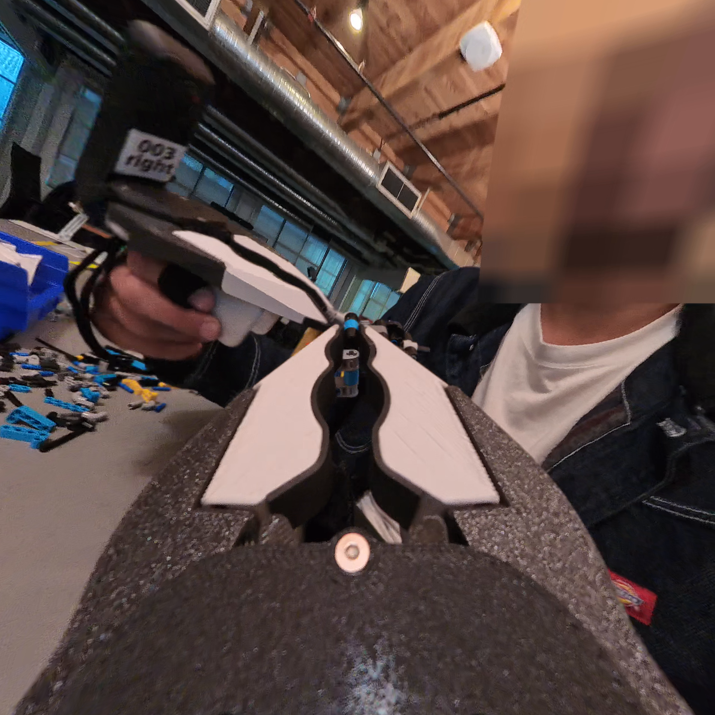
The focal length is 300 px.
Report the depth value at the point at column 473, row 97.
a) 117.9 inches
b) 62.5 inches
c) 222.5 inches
a)

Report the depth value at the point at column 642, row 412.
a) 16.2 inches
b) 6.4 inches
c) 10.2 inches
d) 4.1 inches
c)

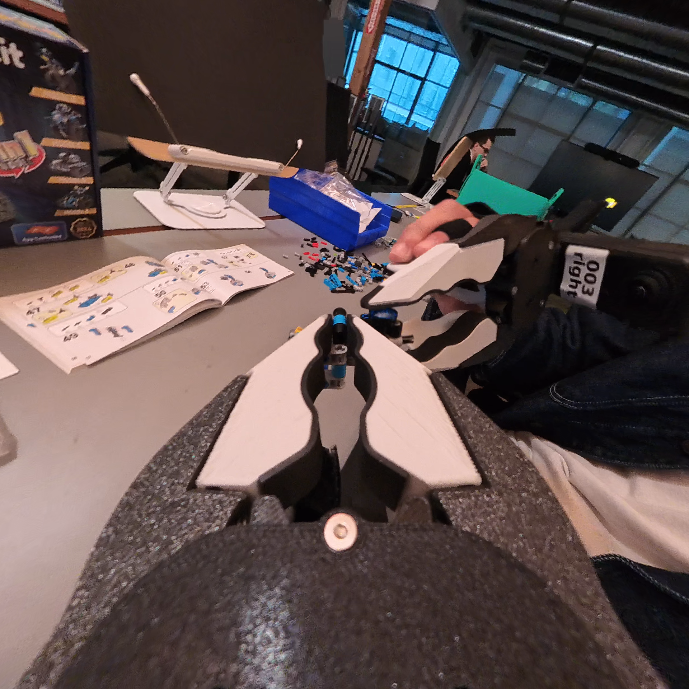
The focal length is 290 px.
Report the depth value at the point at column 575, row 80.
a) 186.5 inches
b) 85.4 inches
a)

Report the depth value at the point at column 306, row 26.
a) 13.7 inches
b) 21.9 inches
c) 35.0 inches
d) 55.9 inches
b)

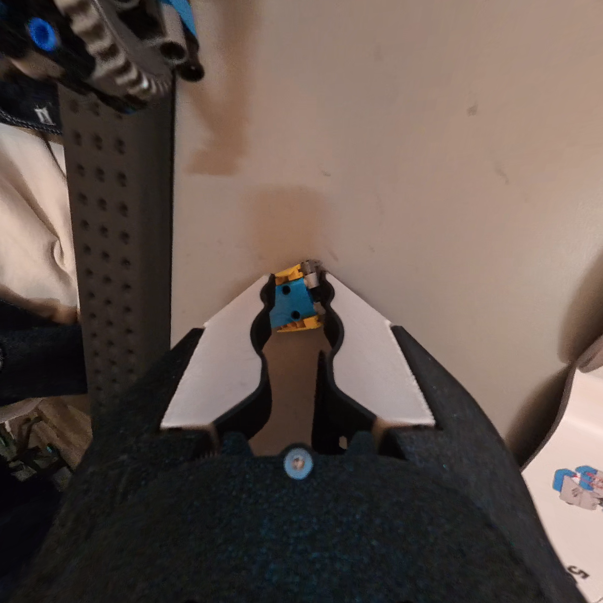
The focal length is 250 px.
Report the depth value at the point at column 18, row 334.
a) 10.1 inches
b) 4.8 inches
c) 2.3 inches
a)

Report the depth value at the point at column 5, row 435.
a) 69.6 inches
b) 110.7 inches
b)

